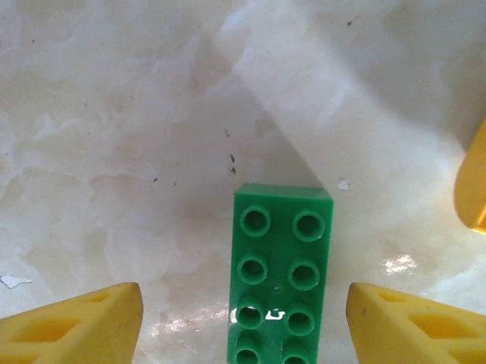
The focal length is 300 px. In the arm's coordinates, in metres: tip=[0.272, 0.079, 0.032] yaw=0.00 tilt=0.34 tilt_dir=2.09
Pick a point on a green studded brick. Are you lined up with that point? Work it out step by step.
Green studded brick: at (280, 258)
Where the gripper would land: (245, 297)
Offset right in the image: about 0.010 m
Offset up in the image: about 0.012 m
Image right, in the arm's axes = (cos(yaw), sin(yaw)) = (cos(0.00), sin(0.00)) = (1.000, 0.000)
Image up, in the arm's axes = (-sin(yaw), cos(yaw)) = (0.000, 1.000)
Move = offset right * image right + offset up * image up = 0.010 * (1.000, 0.000) + 0.012 * (0.000, 1.000) = (0.010, 0.012) m
New position = tip + move = (0.272, 0.079) + (0.010, 0.012) = (0.282, 0.091) m
Distance to move = sqrt(0.010^2 + 0.012^2) = 0.016 m
Lined up (within 0.02 m)? 0.016 < 0.02, so yes
